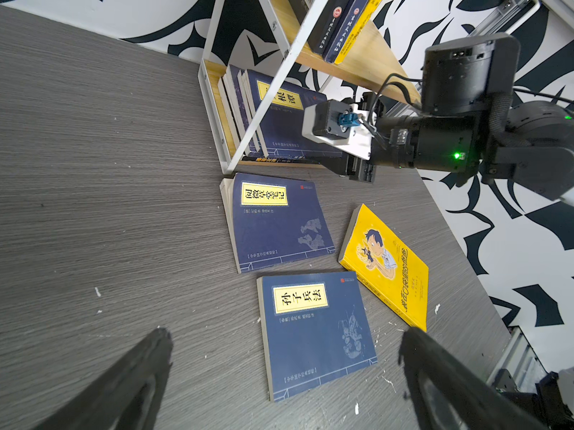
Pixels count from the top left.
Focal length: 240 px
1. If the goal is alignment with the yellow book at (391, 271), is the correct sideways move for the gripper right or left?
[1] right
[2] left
1
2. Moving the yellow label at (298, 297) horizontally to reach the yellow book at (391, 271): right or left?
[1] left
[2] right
2
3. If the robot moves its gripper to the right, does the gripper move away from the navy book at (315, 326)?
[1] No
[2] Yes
1
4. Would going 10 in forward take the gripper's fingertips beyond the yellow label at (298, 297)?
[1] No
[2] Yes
2
